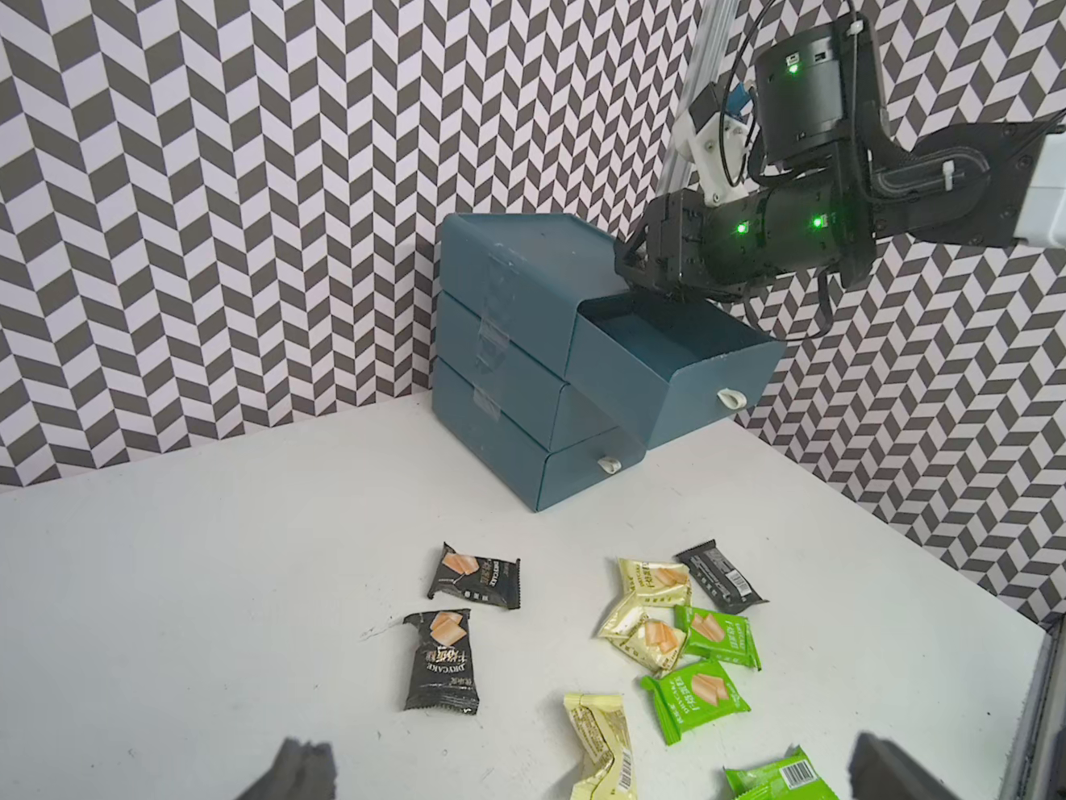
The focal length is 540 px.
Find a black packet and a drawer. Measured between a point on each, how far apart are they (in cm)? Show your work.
Black packet: at (721, 579), depth ≈ 55.7 cm
Drawer: at (538, 401), depth ≈ 51.9 cm
Offset across the image ≈ 25.0 cm
Depth offset = 55.7 − 51.9 = 3.8 cm
Distance = √(offset across the image² + depth offset²) = √(25.0² + 3.8²) = 25.3 cm
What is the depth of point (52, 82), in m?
0.369
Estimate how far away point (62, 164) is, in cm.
39.3
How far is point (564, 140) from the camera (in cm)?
70.6
